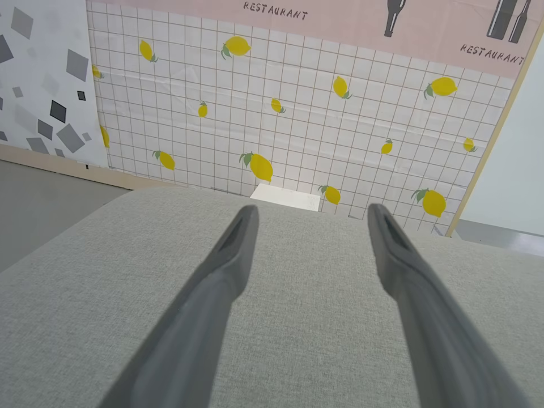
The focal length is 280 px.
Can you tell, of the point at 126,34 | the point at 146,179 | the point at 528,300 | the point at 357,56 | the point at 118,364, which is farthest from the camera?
the point at 146,179

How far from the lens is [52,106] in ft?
3.205

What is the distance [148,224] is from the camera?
35.9 centimetres

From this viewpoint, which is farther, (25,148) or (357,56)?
(25,148)

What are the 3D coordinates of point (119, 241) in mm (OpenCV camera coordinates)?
(-167, 41, 326)

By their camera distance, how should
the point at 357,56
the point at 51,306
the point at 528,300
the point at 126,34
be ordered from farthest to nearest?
the point at 126,34, the point at 357,56, the point at 528,300, the point at 51,306

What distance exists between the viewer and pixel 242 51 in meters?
0.766

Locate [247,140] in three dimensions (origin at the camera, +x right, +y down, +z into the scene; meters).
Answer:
(-0.075, -0.202, 0.886)

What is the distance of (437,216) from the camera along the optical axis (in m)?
0.858

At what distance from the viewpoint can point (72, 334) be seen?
224 mm

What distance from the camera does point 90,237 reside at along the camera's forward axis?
13.15 inches

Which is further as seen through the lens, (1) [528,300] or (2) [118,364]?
(1) [528,300]

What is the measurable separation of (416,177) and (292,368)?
2.526 feet

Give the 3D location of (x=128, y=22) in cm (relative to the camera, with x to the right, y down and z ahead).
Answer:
(-40.3, -51.1, 79.8)

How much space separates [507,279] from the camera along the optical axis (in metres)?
0.323

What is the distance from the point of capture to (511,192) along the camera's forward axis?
93.1 centimetres

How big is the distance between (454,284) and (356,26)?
0.662 metres

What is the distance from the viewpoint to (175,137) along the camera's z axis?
938mm

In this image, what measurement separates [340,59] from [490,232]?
2.868ft

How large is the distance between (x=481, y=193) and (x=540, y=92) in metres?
0.376

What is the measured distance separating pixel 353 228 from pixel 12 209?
106.1 cm

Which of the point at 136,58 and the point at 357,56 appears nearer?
the point at 357,56

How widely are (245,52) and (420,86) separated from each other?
0.486 m
